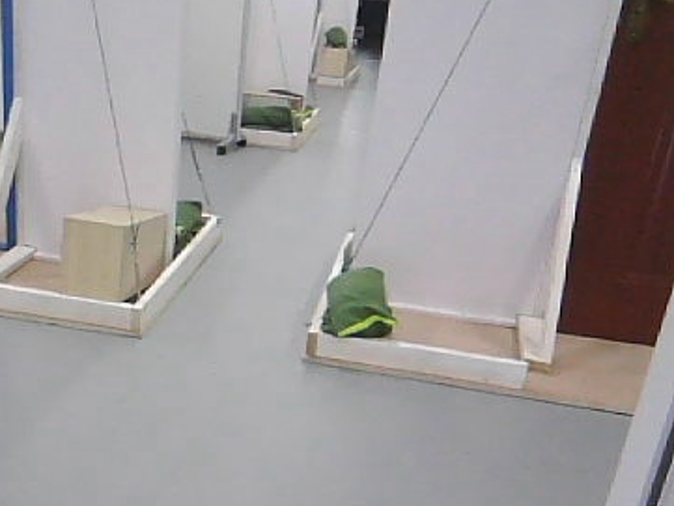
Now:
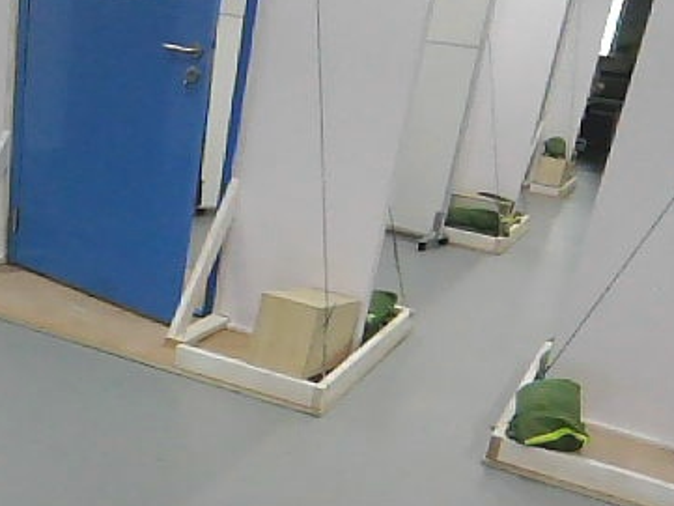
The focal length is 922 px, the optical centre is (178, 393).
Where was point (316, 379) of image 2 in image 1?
[132, 301]
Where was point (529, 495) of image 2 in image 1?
[349, 385]
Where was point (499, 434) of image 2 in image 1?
[314, 329]
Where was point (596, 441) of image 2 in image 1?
[403, 323]
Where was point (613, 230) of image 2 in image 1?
[396, 115]
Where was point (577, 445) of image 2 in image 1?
[387, 329]
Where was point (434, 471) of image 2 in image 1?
[258, 376]
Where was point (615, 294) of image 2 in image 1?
[405, 178]
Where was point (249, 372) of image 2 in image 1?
[62, 302]
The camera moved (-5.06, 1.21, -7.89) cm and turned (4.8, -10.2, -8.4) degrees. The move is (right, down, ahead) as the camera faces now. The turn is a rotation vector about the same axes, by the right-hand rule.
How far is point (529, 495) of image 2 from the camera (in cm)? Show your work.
Same point in image 1: (349, 385)
Lens distortion: small
Without the rotation = (349, 385) rotated by (-4.8, 10.2, 8.4) degrees = (521, 503)
Shift in x = 521 - 529 = -8 px, too small to triangulate
Depth ≈ 266.7 cm
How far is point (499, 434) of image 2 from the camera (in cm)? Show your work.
Same point in image 1: (314, 329)
Lens distortion: small
Without the rotation = (314, 329) rotated by (-4.8, 10.2, 8.4) degrees = (490, 439)
Shift in x = 490 - 499 = -9 px, too small to triangulate
Depth ≈ 284.5 cm
